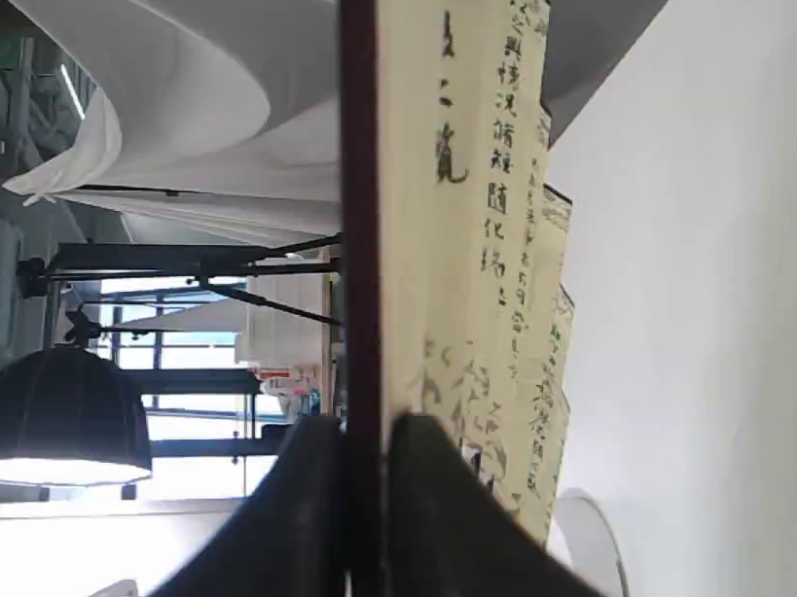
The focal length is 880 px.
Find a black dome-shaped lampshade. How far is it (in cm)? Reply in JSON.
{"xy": [55, 428], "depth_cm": 342.7}
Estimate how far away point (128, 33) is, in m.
1.793
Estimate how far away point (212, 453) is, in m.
5.211
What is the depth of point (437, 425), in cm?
11.3
